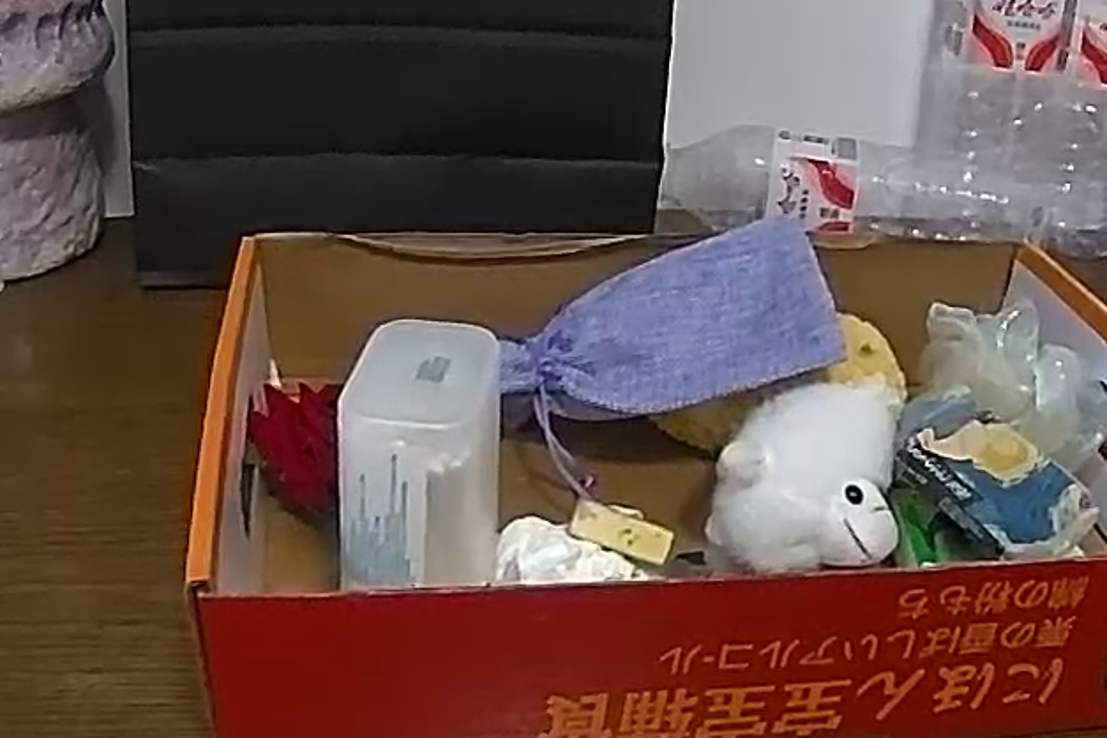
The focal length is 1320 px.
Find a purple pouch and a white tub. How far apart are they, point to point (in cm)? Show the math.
Purple pouch: pixel (685, 323), depth ≈ 48.5 cm
White tub: pixel (421, 456), depth ≈ 37.4 cm
Gap in the image plane ≈ 10.8 cm
Depth gap = 48.5 - 37.4 = 11.1 cm
Total distance = sqrt(gap in the image plane^2 + depth gap^2) = sqrt(10.8^2 + 11.1^2) = 15.5 cm
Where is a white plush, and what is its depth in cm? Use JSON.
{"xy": [809, 482], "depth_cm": 42.7}
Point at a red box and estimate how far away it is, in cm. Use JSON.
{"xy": [747, 682], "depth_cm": 35.1}
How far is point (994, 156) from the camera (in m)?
0.693
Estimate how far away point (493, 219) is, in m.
0.636
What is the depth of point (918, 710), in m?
0.367
